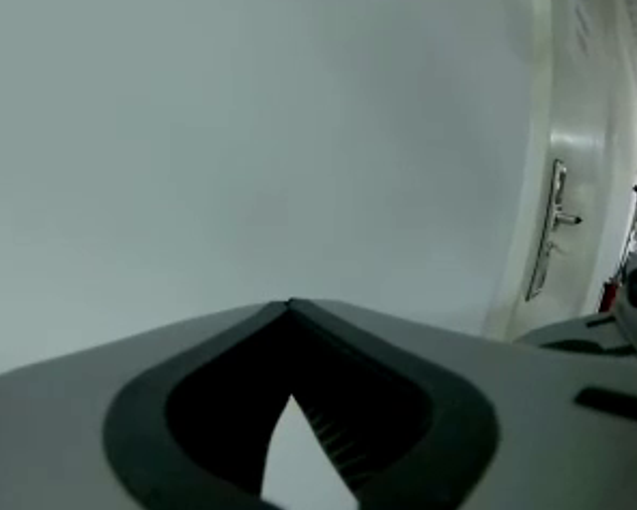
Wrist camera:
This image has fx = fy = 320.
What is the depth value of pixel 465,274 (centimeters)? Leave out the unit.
49.2
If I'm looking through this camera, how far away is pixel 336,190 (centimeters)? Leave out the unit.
28.2
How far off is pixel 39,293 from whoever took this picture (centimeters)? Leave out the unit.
17.2
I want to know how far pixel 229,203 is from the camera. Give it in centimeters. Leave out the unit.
22.6
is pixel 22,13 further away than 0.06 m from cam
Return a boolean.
true
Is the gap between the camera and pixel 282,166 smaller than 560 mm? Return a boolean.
true
